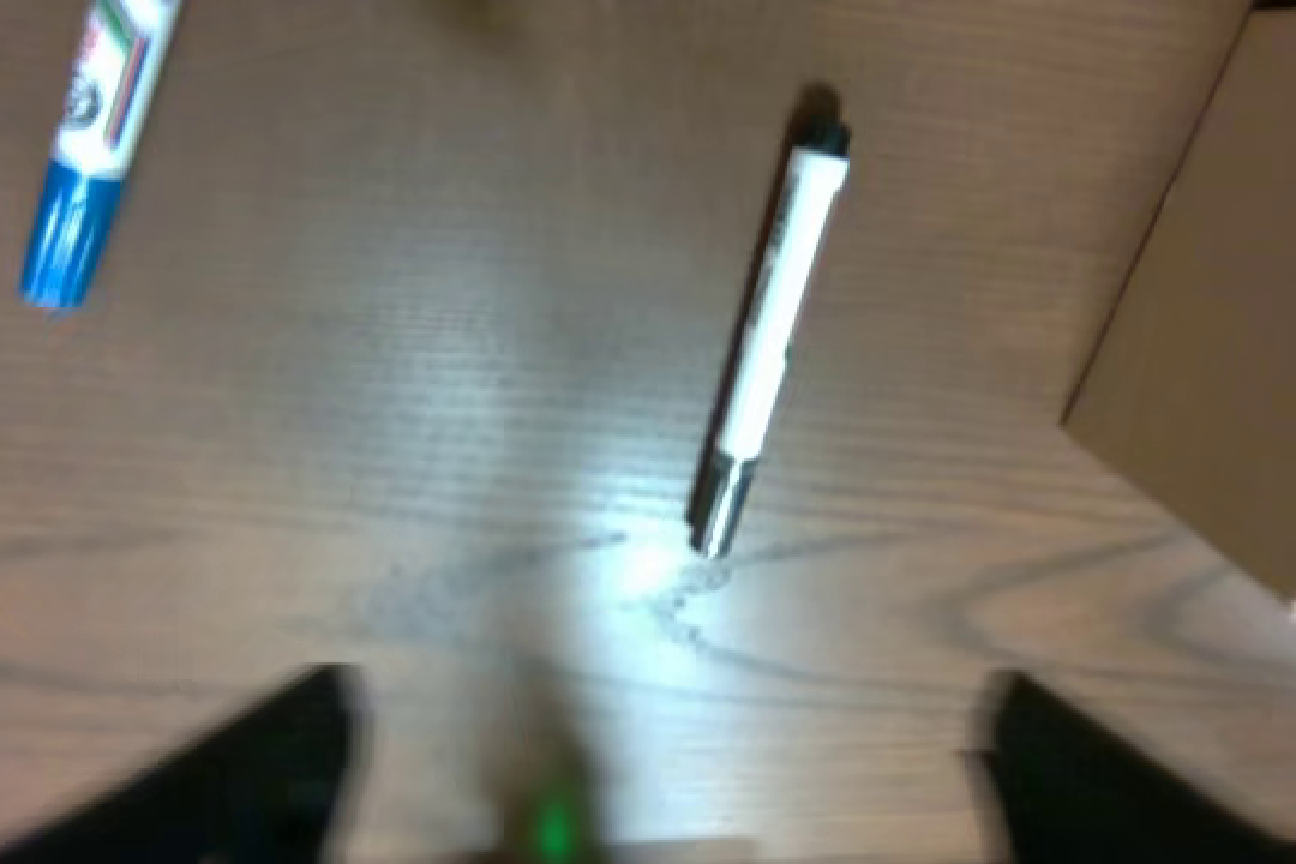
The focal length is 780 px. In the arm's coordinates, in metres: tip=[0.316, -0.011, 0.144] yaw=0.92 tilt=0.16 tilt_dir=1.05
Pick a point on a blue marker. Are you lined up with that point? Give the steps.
Blue marker: at (126, 34)
Where the gripper would land: (582, 329)
Offset right in the image ≈ -0.101 m
Offset up in the image ≈ 0.078 m
Image right, in the arm's axes = (cos(yaw), sin(yaw)) = (cos(0.92), sin(0.92)) = (0.606, 0.796)
Image up, in the arm's axes = (-sin(yaw), cos(yaw)) = (-0.796, 0.606)
Move = offset right * image right + offset up * image up = -0.101 * (0.606, 0.796) + 0.078 * (-0.796, 0.606) = (-0.123, -0.033) m
Target = tip + move = (0.316, -0.011) + (-0.123, -0.033) = (0.193, -0.044) m
Distance to move = sqrt((-0.123)^2 + (-0.033)^2) = 0.127 m
Lined up (within 0.02 m)? 0.127 >= 0.02, so no
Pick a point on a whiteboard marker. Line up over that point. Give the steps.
Whiteboard marker: at (819, 154)
Where the gripper would land: (582, 329)
Offset right in the image ≈ 0.064 m
Offset up in the image ≈ 0.051 m
Image right, in the arm's axes = (cos(yaw), sin(yaw)) = (cos(0.92), sin(0.92)) = (0.606, 0.796)
Image up, in the arm's axes = (-sin(yaw), cos(yaw)) = (-0.796, 0.606)
Move = offset right * image right + offset up * image up = 0.064 * (0.606, 0.796) + 0.051 * (-0.796, 0.606) = (-0.002, 0.082) m
Target = tip + move = (0.316, -0.011) + (-0.002, 0.082) = (0.314, 0.071) m
Distance to move = sqrt((-0.002)^2 + 0.082^2) = 0.082 m
Already lined up (within 0.02 m)? 0.082 >= 0.02, so no
